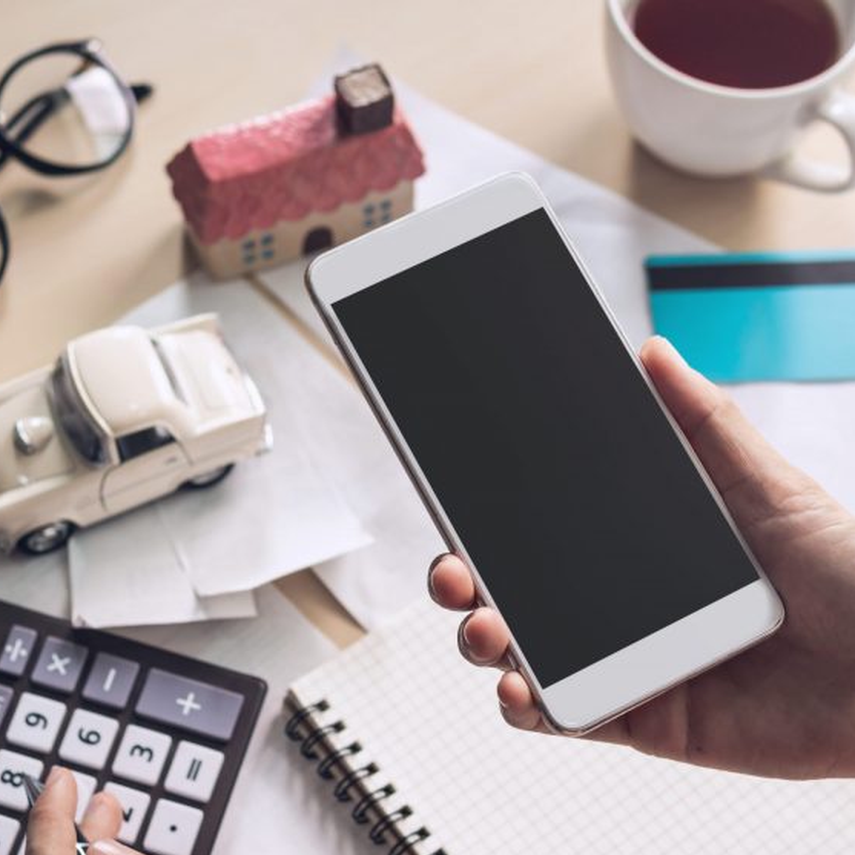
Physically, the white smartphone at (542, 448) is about 6 inches in length.
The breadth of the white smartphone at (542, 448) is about 3 inches.
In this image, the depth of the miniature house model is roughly 21 inches.
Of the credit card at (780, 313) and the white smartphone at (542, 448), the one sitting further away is the credit card.
